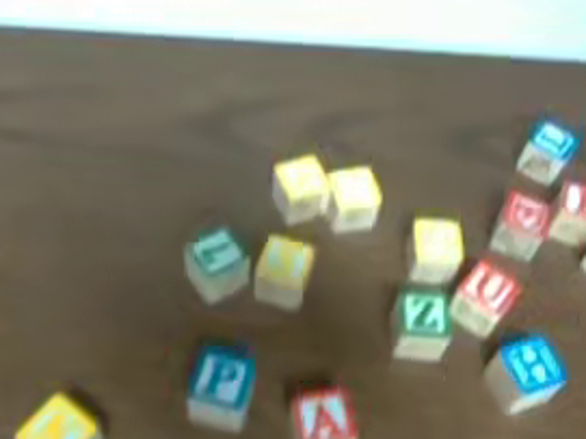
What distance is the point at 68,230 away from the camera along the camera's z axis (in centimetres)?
46.8

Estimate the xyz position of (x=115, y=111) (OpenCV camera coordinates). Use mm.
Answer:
(-135, -83, 534)

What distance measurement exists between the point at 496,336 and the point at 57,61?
0.393 meters

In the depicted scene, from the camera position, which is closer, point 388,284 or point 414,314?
point 414,314

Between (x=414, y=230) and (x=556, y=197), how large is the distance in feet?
0.383

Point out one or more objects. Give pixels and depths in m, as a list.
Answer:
- block (321, 420): 0.375 m

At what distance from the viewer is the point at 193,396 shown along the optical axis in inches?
14.90

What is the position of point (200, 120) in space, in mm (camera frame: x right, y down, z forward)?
(-71, -76, 535)

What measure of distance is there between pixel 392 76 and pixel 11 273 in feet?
1.079

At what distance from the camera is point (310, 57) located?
586mm

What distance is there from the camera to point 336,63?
585 millimetres

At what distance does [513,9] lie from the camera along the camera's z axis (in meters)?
0.572

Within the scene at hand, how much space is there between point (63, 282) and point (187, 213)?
0.092 metres

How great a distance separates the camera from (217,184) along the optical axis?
1.638 ft

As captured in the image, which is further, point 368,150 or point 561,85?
point 561,85

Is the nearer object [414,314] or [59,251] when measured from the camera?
[414,314]

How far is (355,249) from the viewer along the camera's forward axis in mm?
477

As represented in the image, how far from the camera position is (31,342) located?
0.420 m
